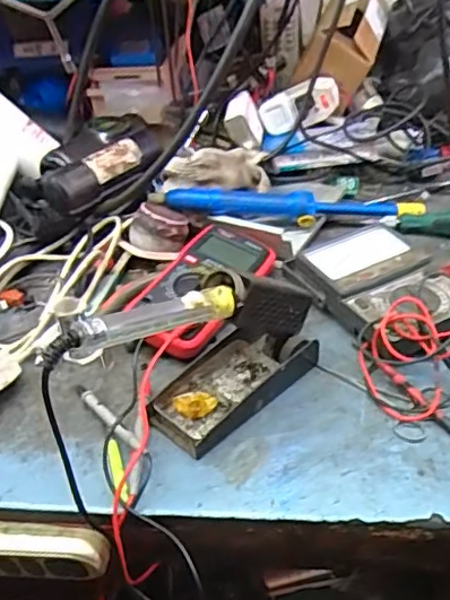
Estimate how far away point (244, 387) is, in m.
0.58
